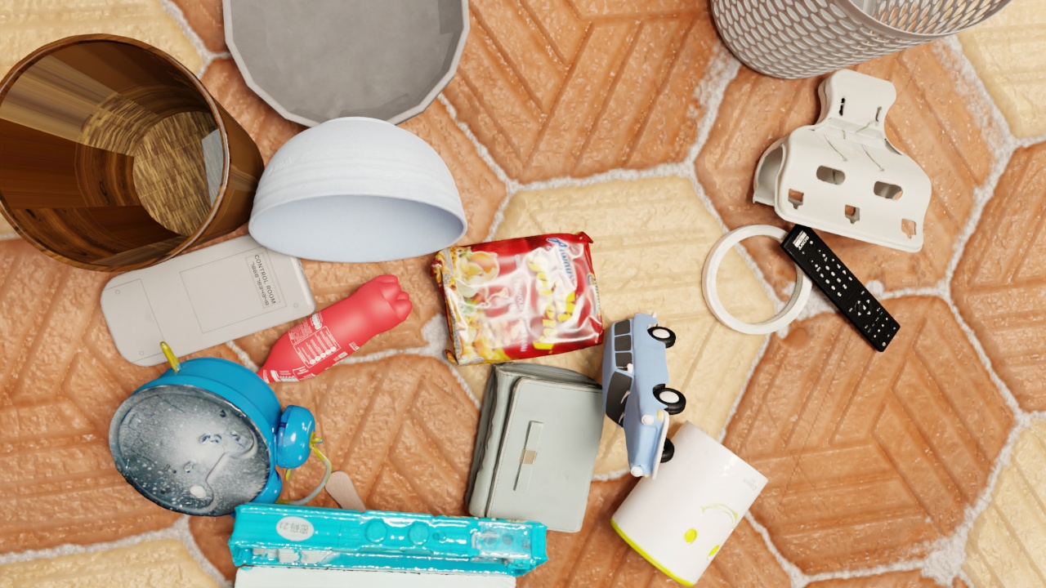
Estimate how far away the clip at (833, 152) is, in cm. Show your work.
Opposite edges: (849, 69), (849, 238)
True span across the view ≈ 14.0 cm
Span in pixels = 238 - 69 = 169 px
Focal length ≈ 750 px
Depth = focal length · true span / span in pixels = 750 · 14.0 / 169 = 62.1 cm
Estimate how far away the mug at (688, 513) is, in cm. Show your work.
Opposite edges: (729, 449), (646, 561)
True span across the view ≈ 11.3 cm
Span in pixels = √((729 - 646)² + (561 - 449)²) = 139 px
Depth = focal length · true span / span in pixels = 750 · 11.3 / 139 = 61.0 cm
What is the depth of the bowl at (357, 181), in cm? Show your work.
Opposite edges: (248, 221), (466, 219)
True span across the view ≈ 15.6 cm
Span in pixels = √((466 - 248)² + (221 - 219)²) = 218 px
Depth = focal length · true span / span in pixels = 750 · 15.6 / 218 = 53.7 cm
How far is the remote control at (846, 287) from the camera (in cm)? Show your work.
Opposite edges: (790, 231), (890, 341)
True span across the view ≈ 12.6 cm
Span in pixels = √((890 - 790)² + (341 - 231)²) = 149 px
Depth = focal length · true span / span in pixels = 750 · 12.6 / 149 = 63.4 cm
